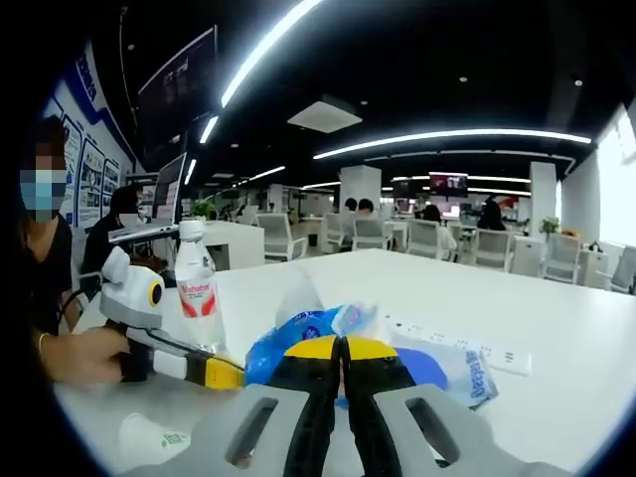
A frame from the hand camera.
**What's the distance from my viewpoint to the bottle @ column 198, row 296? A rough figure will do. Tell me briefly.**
Around 0.2 metres.

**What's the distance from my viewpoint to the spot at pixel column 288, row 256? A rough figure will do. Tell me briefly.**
Around 2.5 metres.

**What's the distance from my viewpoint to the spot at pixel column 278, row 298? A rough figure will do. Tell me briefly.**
Around 0.4 metres.

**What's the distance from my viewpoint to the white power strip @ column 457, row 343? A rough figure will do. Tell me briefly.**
Around 0.3 metres.

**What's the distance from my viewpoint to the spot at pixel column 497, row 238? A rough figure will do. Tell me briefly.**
Around 1.9 metres.

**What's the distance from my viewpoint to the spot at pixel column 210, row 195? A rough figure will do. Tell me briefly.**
Around 4.9 metres.

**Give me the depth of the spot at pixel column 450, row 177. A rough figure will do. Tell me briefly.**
The camera is 2.8 metres from the spot at pixel column 450, row 177.

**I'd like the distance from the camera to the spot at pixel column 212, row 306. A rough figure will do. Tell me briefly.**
Maybe 0.2 metres.

